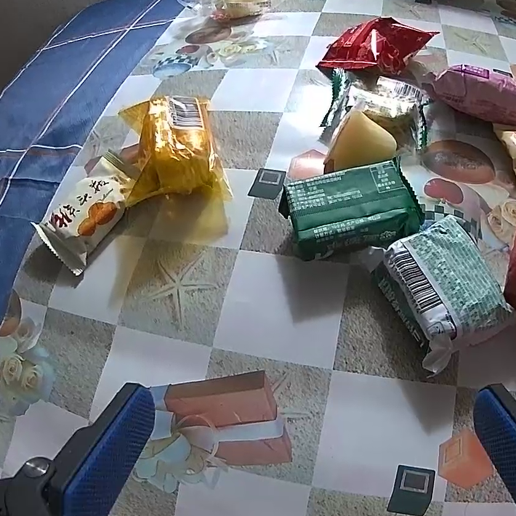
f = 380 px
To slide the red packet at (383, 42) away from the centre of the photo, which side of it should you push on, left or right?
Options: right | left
left
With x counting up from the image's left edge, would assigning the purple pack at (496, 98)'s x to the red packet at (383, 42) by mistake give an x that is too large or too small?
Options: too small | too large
too large
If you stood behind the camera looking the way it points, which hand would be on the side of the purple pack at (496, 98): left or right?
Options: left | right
right
